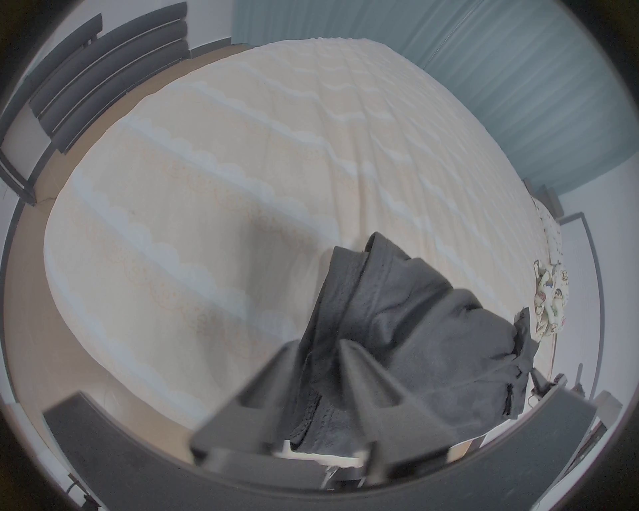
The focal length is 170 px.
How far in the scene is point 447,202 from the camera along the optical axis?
19.3 centimetres

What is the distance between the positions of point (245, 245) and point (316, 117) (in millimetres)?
161

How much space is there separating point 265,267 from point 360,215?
0.289 feet

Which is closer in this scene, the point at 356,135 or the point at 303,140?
the point at 303,140

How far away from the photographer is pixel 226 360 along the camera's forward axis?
8.7cm

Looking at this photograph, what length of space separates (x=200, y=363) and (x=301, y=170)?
15.9 cm

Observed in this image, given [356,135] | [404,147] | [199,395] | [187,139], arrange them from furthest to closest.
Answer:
[404,147] > [356,135] > [187,139] > [199,395]

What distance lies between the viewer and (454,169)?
0.747 feet

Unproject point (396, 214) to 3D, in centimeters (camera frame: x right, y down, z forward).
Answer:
(7.5, -4.0, 15.6)

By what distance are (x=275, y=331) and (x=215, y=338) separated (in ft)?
0.12

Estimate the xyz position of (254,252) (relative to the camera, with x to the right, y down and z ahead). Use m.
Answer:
(-0.042, -0.002, 0.109)

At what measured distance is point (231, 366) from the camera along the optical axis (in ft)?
0.29

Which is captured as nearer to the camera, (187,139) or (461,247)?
(187,139)

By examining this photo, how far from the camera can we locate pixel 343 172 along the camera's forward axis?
149mm

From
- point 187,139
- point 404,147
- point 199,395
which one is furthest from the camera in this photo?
point 404,147

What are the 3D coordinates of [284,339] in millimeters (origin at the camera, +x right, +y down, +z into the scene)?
(-22, 53, 102)

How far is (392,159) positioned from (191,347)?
253mm

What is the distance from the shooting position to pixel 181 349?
0.262 feet

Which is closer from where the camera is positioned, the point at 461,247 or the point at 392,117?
the point at 461,247

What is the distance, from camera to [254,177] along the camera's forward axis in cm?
12.3

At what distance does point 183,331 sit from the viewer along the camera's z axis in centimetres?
8.3

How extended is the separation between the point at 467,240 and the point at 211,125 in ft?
1.07

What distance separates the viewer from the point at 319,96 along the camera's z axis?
0.17 m
